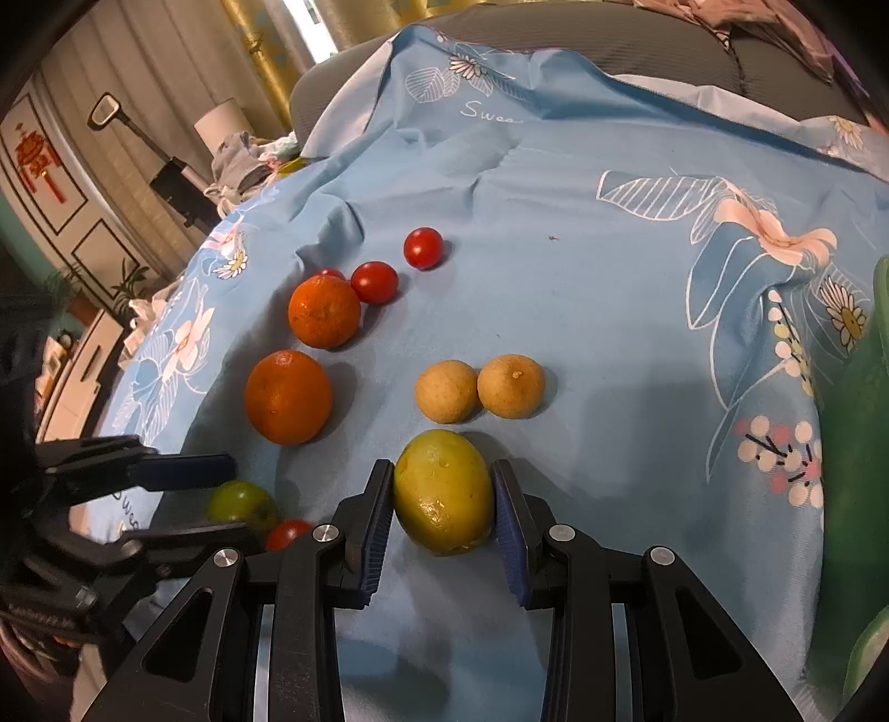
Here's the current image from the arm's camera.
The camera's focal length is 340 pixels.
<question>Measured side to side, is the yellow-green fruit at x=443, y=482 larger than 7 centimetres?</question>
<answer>Nope</answer>
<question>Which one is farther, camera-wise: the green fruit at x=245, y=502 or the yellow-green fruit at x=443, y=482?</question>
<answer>My answer is the green fruit.</answer>
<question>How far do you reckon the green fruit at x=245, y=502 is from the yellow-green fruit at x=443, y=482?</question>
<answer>89 millimetres or so.</answer>
